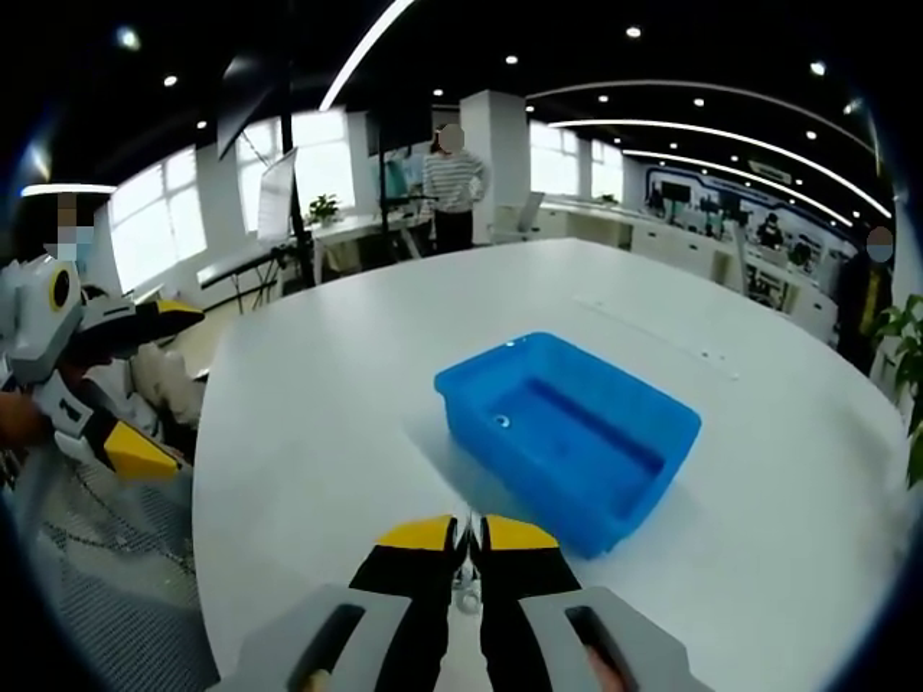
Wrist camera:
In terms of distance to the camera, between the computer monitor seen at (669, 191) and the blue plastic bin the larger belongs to the computer monitor.
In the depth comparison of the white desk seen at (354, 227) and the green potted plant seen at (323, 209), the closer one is the white desk.
